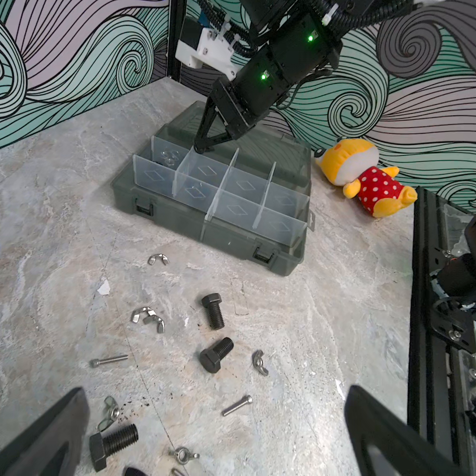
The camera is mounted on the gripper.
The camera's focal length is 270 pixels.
[request] How far in front of the end effector tip, along its axis, is the black bolt @ <213, 354>?
[reply] roughly 0.152 m
[request] How much more must the gripper move forward for its fingers to be level with the thin screw @ <244, 400>?
[reply] roughly 0.127 m
[request] in my own camera frame should I move up or down so I'm pointing straight at the thin screw @ <244, 400>
[reply] down
[request] Give the horizontal offset in the image from the fingertips to the black bolt @ <213, 354>.
[reply] left by 0.005 m
[request] Which side of the fingers is the thin screw @ <244, 400> on, and how far over?
[reply] right by 0.030 m
